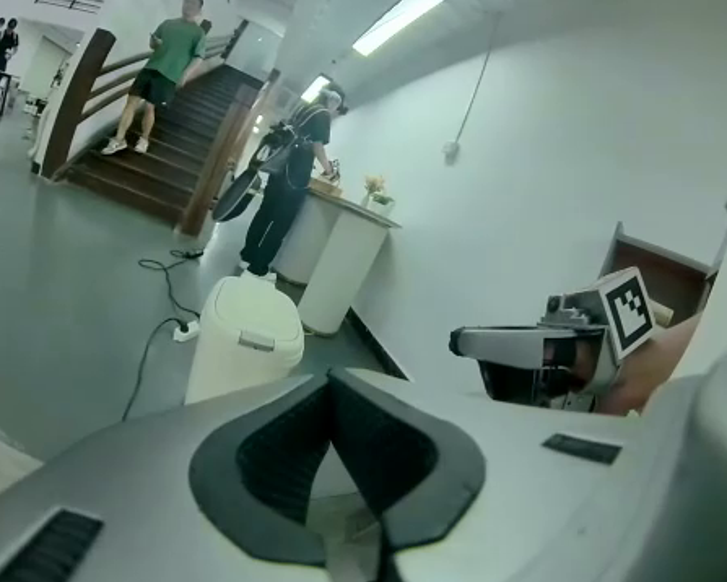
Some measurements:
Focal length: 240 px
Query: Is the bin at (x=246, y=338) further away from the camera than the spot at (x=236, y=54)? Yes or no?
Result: no
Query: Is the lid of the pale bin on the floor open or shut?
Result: The lid of the bin is shut.
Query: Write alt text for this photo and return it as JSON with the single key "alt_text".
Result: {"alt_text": "Tilted wide-angle view from a gripper in an indoor space with a white wall, a staircase and people in the background"}
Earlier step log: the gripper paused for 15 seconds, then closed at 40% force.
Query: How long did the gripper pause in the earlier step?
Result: 15 seconds
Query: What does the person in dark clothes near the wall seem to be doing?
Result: Handling something at the counter
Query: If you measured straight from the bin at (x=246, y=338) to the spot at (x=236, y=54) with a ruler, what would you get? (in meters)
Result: 7.04 meters
